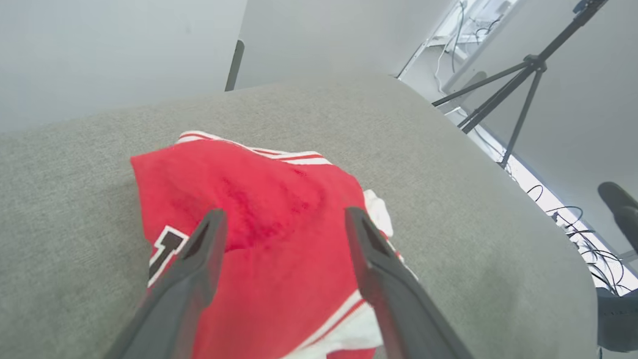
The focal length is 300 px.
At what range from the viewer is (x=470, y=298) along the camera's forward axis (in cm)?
29.8

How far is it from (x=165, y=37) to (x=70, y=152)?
283 millimetres

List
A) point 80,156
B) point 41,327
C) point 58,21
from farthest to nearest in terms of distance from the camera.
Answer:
point 58,21, point 80,156, point 41,327

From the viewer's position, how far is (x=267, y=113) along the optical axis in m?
0.354

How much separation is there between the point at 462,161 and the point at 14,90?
627 mm

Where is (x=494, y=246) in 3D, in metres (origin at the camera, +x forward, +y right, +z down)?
(0.367, 0.202, 0.077)

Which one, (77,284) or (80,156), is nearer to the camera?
(77,284)

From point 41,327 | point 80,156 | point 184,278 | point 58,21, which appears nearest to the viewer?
point 184,278

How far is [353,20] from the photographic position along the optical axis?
0.752m

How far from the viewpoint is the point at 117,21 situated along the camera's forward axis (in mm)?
355

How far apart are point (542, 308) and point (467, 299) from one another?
114 millimetres

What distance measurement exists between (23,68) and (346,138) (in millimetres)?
411

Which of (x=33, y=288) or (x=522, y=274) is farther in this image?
(x=522, y=274)

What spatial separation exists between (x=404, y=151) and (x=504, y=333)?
0.228 metres

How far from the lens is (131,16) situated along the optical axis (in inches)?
14.34

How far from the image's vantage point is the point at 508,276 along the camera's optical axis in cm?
34.5

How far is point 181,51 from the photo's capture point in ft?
1.496

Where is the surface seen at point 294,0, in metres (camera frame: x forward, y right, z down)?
(0.598, -0.049, -0.367)

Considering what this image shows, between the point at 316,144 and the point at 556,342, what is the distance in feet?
1.042

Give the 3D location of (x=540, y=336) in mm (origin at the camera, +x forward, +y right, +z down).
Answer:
(315, 219, 155)

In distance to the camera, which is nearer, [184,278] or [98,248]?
[184,278]

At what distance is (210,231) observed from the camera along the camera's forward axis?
0.295 ft

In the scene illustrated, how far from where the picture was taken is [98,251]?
17.7cm
